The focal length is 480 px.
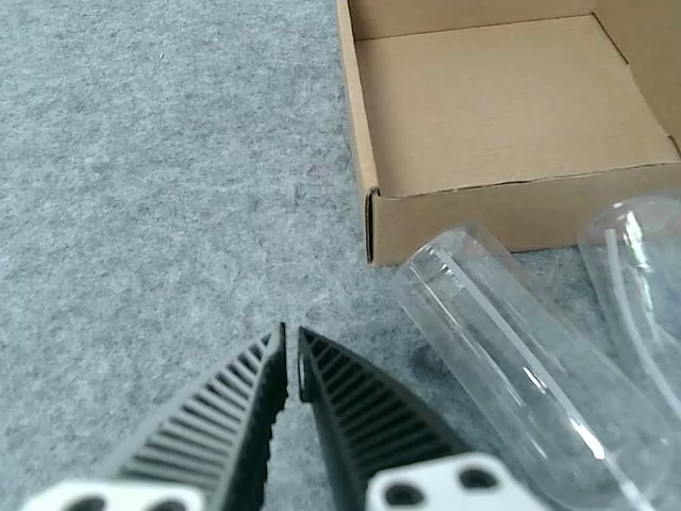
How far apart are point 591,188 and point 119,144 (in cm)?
22.7

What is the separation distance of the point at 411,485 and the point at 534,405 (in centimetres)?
10.4

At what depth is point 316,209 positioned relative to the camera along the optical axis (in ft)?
0.738

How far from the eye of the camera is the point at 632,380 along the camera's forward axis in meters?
0.164

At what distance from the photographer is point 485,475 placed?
0.075 meters

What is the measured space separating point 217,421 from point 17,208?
0.694ft

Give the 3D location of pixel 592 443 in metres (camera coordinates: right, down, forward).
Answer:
(0.081, 0.058, 0.154)

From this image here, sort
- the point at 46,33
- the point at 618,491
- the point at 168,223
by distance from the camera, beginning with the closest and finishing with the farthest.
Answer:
1. the point at 618,491
2. the point at 168,223
3. the point at 46,33

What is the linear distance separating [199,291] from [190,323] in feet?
0.049

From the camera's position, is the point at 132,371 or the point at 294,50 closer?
the point at 132,371

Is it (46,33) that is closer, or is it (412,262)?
(412,262)

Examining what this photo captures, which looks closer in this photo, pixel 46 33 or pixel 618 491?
pixel 618 491

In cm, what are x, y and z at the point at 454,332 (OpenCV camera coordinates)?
(4.1, 2.5, 17.2)

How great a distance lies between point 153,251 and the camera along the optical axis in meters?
0.222

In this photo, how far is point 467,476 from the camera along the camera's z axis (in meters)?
0.076

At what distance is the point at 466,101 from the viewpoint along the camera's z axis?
0.253 metres

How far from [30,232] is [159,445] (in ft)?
0.638

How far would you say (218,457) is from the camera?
0.275 feet

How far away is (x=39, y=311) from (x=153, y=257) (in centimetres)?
5.3

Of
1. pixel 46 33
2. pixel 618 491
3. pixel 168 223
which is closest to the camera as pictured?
pixel 618 491

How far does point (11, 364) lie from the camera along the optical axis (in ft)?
0.658

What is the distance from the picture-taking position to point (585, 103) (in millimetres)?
245

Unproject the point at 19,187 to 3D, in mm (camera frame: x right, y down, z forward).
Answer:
(-165, -38, 249)
